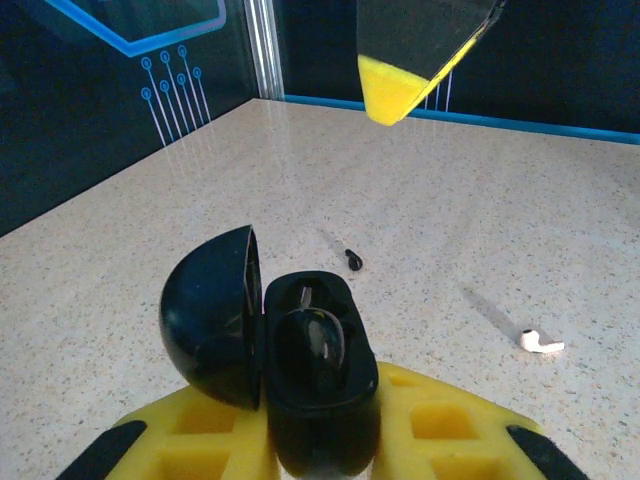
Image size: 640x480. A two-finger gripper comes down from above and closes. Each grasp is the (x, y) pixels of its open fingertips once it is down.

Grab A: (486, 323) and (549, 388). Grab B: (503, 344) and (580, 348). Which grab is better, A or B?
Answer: B

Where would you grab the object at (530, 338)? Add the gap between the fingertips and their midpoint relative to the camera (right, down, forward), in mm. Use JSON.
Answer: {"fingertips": [[498, 331], [587, 363]], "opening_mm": 59, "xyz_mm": [161, 78, 282]}

